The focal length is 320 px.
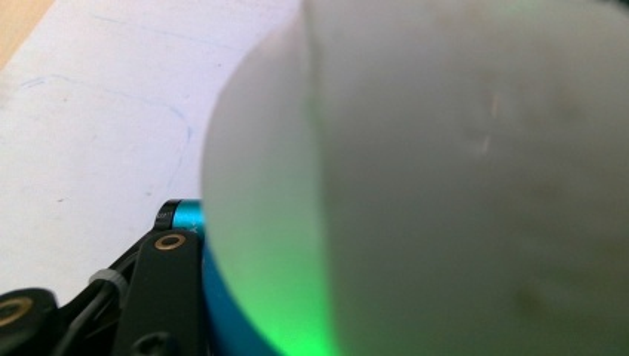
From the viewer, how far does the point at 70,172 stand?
0.261 m

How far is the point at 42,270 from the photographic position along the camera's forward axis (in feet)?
0.778

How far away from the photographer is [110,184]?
0.842ft

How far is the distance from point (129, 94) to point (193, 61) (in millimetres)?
63

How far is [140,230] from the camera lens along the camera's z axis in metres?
0.243

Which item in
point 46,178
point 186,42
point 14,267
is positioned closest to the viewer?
point 14,267

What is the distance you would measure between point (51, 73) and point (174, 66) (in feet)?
0.382

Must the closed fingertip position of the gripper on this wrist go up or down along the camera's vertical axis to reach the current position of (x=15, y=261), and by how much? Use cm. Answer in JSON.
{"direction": "down", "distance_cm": 5.6}

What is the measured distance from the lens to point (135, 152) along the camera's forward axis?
0.868 feet

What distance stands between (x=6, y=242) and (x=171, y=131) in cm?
14.8

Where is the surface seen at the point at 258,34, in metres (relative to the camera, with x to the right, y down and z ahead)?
(-0.052, -0.132, 0.296)

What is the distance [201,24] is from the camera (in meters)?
0.303

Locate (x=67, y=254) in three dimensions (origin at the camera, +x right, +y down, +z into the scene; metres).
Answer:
(-0.186, 0.057, 0.240)

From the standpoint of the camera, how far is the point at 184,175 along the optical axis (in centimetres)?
25.5

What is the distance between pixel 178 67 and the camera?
0.289 meters

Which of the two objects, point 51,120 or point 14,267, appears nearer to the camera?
point 14,267

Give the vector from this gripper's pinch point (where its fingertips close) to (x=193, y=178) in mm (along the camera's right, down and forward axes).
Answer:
(-105, -7, 141)

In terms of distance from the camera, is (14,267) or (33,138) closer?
(14,267)

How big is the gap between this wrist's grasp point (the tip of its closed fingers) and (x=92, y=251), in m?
0.222

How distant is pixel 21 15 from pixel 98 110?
0.151m

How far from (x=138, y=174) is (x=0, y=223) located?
0.364 feet

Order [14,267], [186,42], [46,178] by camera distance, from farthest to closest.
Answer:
1. [186,42]
2. [46,178]
3. [14,267]

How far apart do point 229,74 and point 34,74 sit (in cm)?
18.3

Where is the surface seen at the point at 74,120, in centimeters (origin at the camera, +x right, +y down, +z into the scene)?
(-20.8, -5.0, 27.7)

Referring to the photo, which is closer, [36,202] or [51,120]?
[36,202]

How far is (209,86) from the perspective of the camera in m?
0.281
